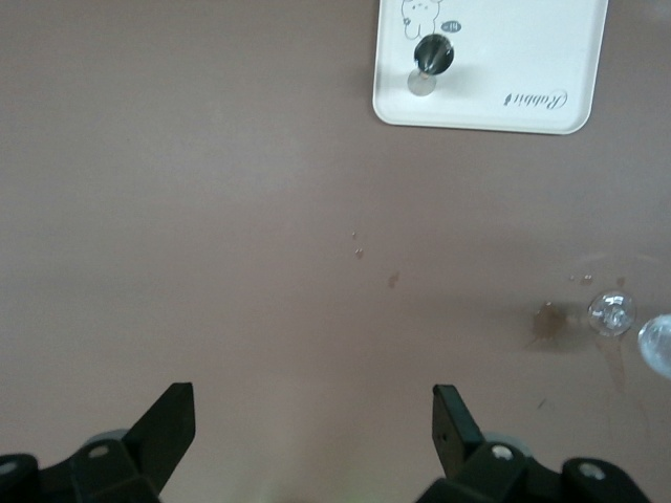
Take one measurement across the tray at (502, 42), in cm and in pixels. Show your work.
Physical size ≈ 31.2 cm
Edge pixels: (375, 58), (597, 68)
Apparent size = √((597 - 375)² + (68 - 58)²) = 222 px
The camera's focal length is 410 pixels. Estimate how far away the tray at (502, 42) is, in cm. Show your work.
Distance = focal length · physical size / apparent size = 410 · 31.2 / 222 = 57.6 cm
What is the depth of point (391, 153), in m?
0.609
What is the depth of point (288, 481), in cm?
70.7
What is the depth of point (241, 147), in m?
0.626
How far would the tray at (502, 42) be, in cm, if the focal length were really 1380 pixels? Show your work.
Distance = focal length · physical size / apparent size = 1380 · 31.2 / 222 = 193.9 cm
